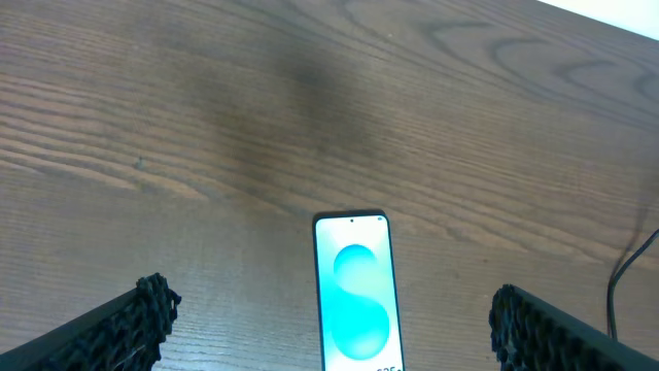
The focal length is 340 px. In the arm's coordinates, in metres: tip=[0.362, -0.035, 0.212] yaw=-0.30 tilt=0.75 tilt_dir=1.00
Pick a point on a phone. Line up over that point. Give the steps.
Phone: at (355, 277)
Spot straight below the gripper: (270, 282)
Error right in the picture ~ 0.078 m
Error up in the picture ~ 0.004 m
Picture right, in the arm's axes = (cos(yaw), sin(yaw)) = (cos(-0.30), sin(-0.30)) = (0.955, -0.296)
Picture up, in the arm's axes = (-sin(yaw), cos(yaw)) = (0.296, 0.955)
Move = error right * picture right + error up * picture up = 0.078 * (0.955, -0.296) + 0.004 * (0.296, 0.955) = (0.076, -0.019) m
New position = tip + move = (0.362, -0.035) + (0.076, -0.019) = (0.438, -0.054) m
Length of the move = sqrt(0.076**2 + (-0.019)**2) = 0.078 m
Lined up to begin with (within 0.02 m)? 0.078 >= 0.02, so no
